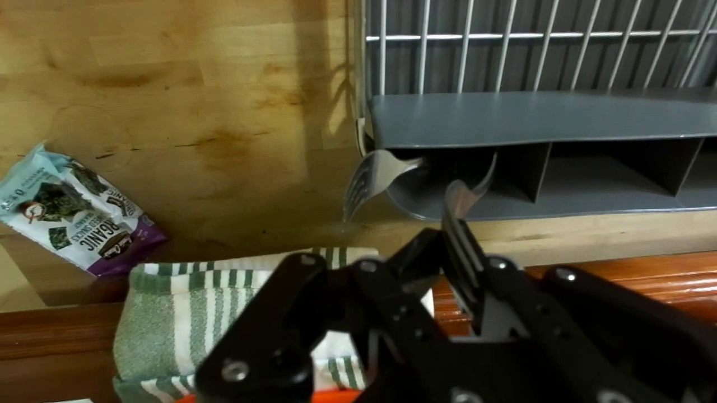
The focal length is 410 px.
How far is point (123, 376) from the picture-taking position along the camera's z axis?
30.9 cm

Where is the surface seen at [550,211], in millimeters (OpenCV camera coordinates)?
(120, 5, 262)

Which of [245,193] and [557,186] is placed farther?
[245,193]

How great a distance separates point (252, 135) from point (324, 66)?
0.094 meters

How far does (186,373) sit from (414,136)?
0.247 metres

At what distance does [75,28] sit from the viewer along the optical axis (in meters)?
0.323

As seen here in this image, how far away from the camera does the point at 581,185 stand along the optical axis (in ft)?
0.926

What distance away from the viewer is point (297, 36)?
0.338 m

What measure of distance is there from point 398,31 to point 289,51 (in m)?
0.099

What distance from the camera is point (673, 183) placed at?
0.886 ft

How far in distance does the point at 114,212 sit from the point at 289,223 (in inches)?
6.50

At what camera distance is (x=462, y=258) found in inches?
5.48

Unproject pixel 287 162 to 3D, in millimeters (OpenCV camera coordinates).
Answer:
(-73, -40, 405)

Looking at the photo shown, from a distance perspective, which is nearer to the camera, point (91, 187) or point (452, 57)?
point (452, 57)

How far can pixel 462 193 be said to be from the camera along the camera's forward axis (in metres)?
0.186

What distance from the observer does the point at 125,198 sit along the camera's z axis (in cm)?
40.2

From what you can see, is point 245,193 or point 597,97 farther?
point 245,193
